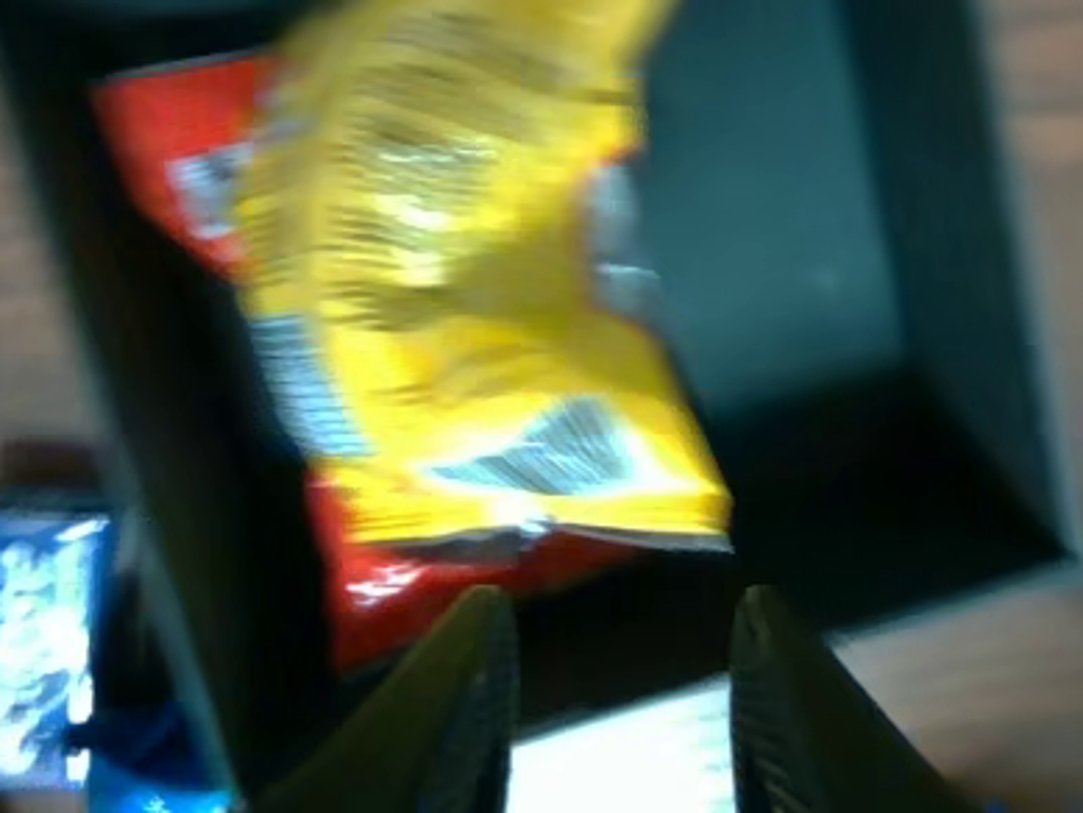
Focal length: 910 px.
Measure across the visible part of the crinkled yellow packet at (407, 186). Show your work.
True span ≈ 7.7 cm
Opposite edges: (240, 192), (624, 179)
Apparent span = sqrt((624 - 240)^2 + (192 - 179)^2) = 384 px
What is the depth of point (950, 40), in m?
0.20
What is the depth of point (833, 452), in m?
0.28
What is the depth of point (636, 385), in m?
0.15
